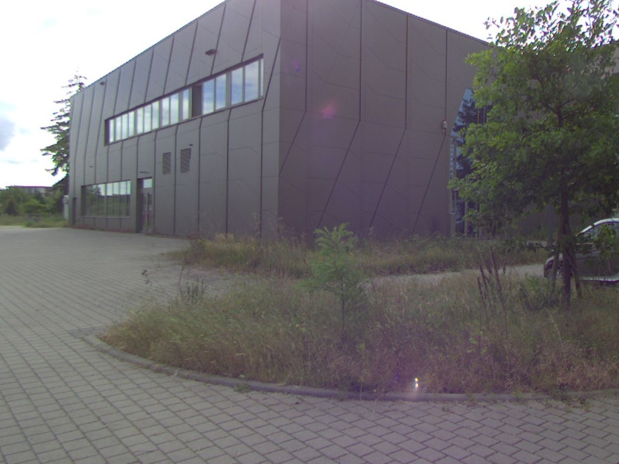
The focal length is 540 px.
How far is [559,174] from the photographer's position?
7.32m

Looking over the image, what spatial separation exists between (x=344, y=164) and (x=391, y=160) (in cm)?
278

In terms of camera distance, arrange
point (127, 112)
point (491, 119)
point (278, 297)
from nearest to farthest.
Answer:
point (278, 297) → point (491, 119) → point (127, 112)

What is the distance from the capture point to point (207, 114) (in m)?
24.5

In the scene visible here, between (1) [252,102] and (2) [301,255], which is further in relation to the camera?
(1) [252,102]

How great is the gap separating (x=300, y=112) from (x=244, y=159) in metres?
3.04

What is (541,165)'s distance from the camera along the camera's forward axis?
24.9ft

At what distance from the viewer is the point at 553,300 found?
8.09 metres

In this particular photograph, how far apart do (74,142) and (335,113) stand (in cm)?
2802

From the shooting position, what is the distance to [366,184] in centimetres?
2239

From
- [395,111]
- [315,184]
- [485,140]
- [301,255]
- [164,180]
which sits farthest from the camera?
[164,180]

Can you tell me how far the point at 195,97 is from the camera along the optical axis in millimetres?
26349

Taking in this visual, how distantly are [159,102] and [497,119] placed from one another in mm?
23557

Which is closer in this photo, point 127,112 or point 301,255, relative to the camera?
point 301,255

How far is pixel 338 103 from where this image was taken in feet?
70.3

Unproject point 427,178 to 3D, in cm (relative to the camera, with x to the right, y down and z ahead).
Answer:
(540, -236, 2467)

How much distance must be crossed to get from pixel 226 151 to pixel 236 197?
199 centimetres

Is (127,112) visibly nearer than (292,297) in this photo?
No

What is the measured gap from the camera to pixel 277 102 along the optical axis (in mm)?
19955

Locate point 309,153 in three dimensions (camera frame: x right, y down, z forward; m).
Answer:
(0.01, -2.85, 20.59)

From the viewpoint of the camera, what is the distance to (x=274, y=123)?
789 inches

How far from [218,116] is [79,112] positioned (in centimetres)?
2232

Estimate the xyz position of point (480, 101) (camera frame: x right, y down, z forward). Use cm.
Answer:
(295, -216, 916)
